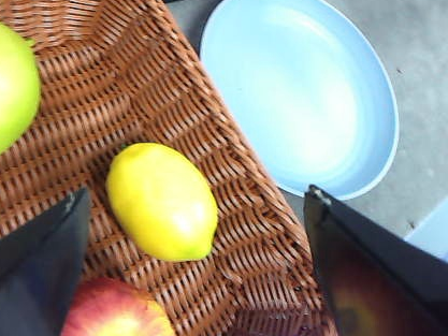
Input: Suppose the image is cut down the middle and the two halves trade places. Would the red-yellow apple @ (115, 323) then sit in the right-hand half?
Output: yes
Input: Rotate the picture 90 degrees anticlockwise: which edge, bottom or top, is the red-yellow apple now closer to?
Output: bottom
